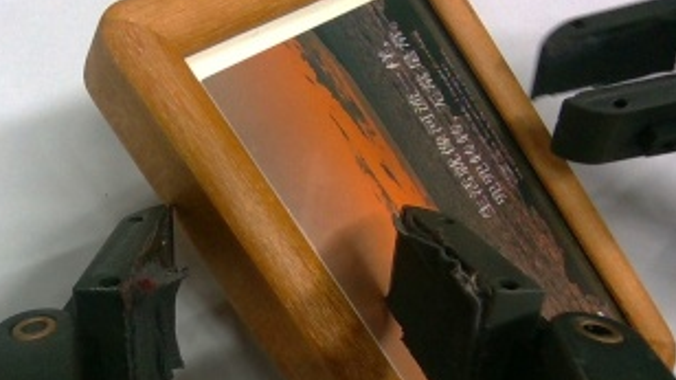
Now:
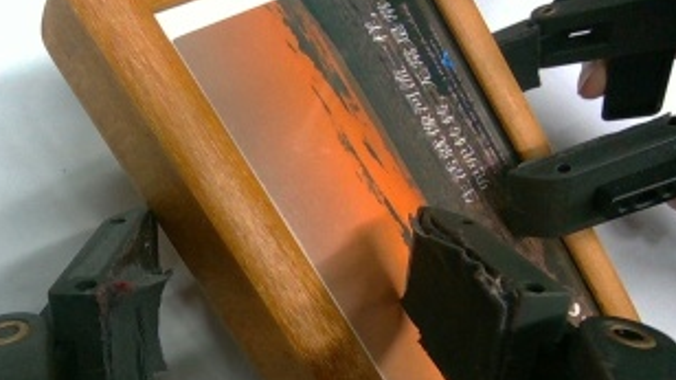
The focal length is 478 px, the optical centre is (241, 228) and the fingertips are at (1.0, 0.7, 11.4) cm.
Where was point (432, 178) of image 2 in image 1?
[449, 195]
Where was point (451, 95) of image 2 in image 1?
[464, 115]
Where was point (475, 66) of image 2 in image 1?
[487, 86]
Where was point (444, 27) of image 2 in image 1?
[455, 51]
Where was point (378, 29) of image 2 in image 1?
[391, 57]
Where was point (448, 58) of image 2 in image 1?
[461, 79]
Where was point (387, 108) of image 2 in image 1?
[402, 131]
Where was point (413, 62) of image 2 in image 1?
[426, 86]
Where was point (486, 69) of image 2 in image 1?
[497, 88]
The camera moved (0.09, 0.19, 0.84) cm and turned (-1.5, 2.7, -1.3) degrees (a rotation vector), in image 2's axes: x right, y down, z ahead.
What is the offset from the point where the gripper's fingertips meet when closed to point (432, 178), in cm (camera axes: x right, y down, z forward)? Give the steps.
In image 1: (449, 195)
Lens distortion: small
Without the rotation = (449, 195) rotated by (1.5, -2.7, 1.3) degrees = (424, 188)
Disparity in y = 188 - 178 = 10 px
Pixels from centre = 188 - 228 = -40 px
Depth = (focal length × move down - pixels from centre × move ahead) / disparity = (478 × 0.19 - (-40) × 0.84) / 10 = (90.82 - (-33.6)) / 10 = 124.42 / 10 = 12.4 cm
Right of the camera = (x - centre x) × depth / focal length = (432 - 241) × 12.4 / 478 = 5.0 cm
Down from the camera = (y - centre y) × depth / focal length = (178 - 228) × 12.4 / 478 = -1.3 cm
Offset = (right, down, depth) - fingertips = (5.0, -1.3, 12.4) - (1.0, 0.7, 11.4) = (4.0, -2.0, 1.0) cm
Between the fingers? no
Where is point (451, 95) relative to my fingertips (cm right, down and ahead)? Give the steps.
In image 1: (464, 115)
Lens distortion: small
Without the rotation = (464, 115) rotated by (1.5, -2.7, 1.3) degrees = (441, 109)
Disparity in y = 109 - 95 = 14 px
Pixels from centre = 109 - 228 = -119 px
Depth = (focal length × move down - pixels from centre × move ahead) / disparity = (478 × 0.19 - (-119) × 0.84) / 14 = (90.82 - (-99.96)) / 14 = 190.78 / 14 = 13.6 cm
Right of the camera = (x - centre x) × depth / focal length = (451 - 241) × 13.6 / 478 = 6.0 cm
Down from the camera = (y - centre y) × depth / focal length = (95 - 228) × 13.6 / 478 = -3.8 cm
Offset = (right, down, depth) - fingertips = (6.0, -3.8, 13.6) - (1.0, 0.7, 11.4) = (5.0, -4.5, 2.2) cm
Between the fingers? no
